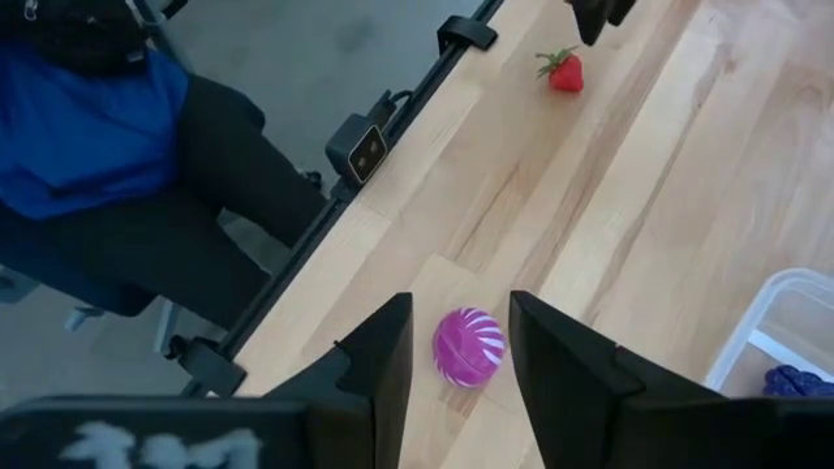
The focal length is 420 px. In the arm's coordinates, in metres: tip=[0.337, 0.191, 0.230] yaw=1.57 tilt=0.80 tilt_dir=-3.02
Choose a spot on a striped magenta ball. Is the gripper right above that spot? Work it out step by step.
Striped magenta ball: at (468, 348)
Where the gripper would land: (470, 384)
Gap right in the image ≈ 0.000 m
Gap up in the image ≈ 0.022 m
Image right, in the arm's axes = (cos(yaw), sin(yaw)) = (cos(1.57), sin(1.57)) = (0.001, 1.000)
Image up, in the arm's axes = (-sin(yaw), cos(yaw)) = (-1.000, 0.001)
Move = gap right × image right + gap up × image up = 0.000 × (0.001, 1.000) + 0.022 × (-1.000, 0.001) = (-0.022, 0.000) m
Target = tip + move = (0.337, 0.191) + (-0.022, 0.000) = (0.315, 0.191) m
Distance to move = √((-0.022)² + 0.000²) = 0.022 m
Lined up (within 0.02 m)? 0.022 ≥ 0.02, so no
